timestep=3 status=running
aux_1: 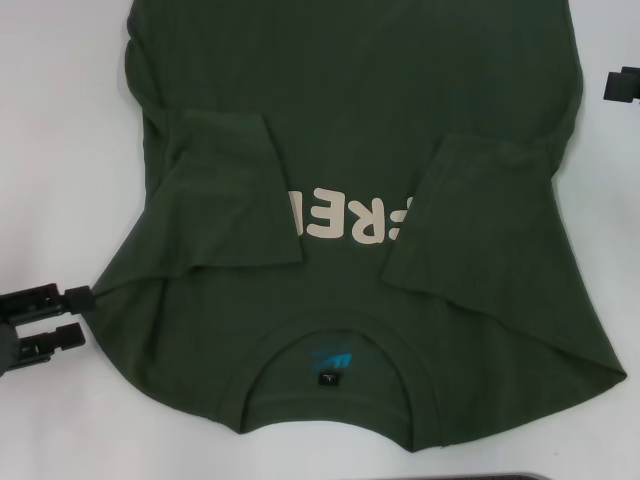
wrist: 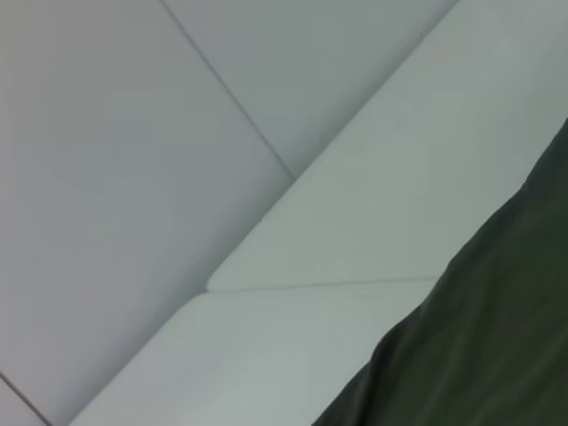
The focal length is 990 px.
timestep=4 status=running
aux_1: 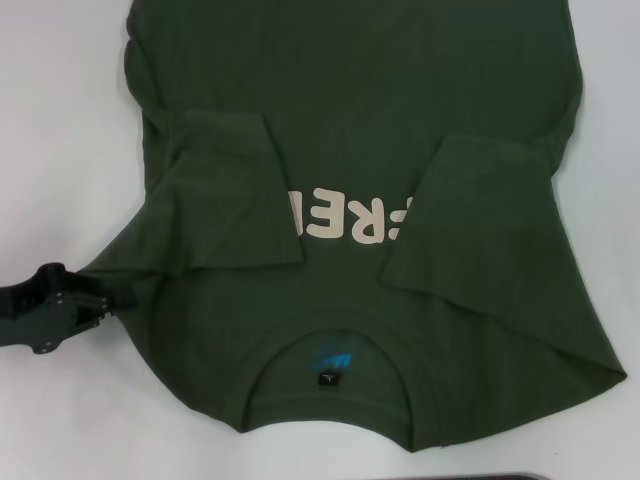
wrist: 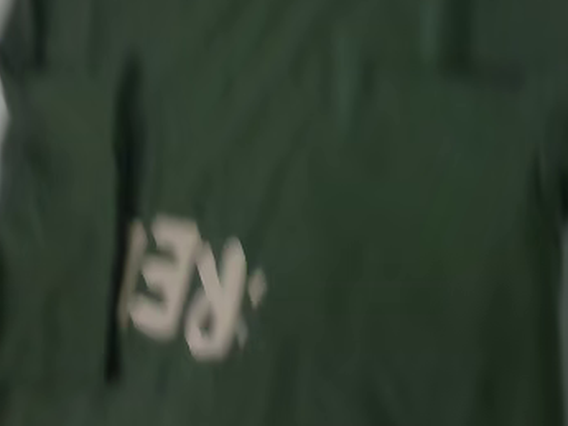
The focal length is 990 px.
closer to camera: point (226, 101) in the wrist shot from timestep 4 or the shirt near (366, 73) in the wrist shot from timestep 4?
shirt near (366, 73) in the wrist shot from timestep 4
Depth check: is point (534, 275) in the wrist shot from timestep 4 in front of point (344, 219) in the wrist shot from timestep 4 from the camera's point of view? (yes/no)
Yes
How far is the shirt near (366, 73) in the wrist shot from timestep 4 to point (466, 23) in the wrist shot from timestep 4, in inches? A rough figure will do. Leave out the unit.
2
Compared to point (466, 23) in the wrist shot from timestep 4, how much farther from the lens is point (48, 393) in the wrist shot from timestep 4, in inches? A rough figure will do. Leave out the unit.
5
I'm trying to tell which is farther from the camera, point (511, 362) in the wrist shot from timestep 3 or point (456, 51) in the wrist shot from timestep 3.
point (456, 51) in the wrist shot from timestep 3
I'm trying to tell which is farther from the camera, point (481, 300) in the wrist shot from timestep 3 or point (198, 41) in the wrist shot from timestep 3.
point (198, 41) in the wrist shot from timestep 3
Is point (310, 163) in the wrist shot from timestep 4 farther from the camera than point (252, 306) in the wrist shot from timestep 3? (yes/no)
No
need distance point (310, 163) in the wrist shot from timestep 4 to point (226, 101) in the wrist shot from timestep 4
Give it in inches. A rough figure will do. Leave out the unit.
3
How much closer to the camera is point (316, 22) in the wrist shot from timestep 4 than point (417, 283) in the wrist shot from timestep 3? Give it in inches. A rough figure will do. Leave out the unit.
12
